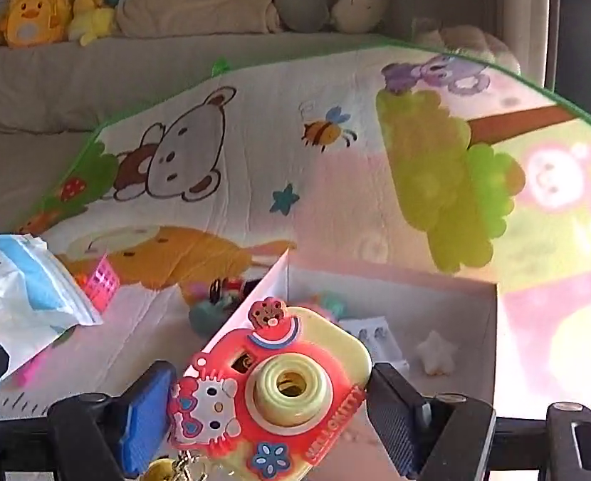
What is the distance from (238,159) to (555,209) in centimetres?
45.3

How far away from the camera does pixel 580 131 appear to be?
549 mm

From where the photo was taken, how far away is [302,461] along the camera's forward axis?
118 mm

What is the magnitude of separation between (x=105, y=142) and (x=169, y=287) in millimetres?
542

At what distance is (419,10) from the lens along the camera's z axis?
1.32 meters

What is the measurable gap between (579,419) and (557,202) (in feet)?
1.66

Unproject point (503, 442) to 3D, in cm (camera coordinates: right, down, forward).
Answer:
(3.7, 3.6, 8.5)

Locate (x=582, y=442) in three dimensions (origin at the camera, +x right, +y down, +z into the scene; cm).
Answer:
(5.1, 3.5, 7.9)

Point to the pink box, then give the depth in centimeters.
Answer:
[406, 293], 46.4 centimeters

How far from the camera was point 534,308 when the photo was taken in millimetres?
474

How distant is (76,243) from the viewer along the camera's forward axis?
656 mm

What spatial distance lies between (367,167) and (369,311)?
8.89 inches

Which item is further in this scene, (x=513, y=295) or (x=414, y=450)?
(x=513, y=295)

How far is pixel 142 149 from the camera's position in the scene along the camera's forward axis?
924mm

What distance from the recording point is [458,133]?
60.7 centimetres

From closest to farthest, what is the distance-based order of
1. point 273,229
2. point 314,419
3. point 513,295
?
point 314,419 → point 513,295 → point 273,229

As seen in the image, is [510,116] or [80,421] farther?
[510,116]

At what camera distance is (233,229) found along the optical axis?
71.4 centimetres
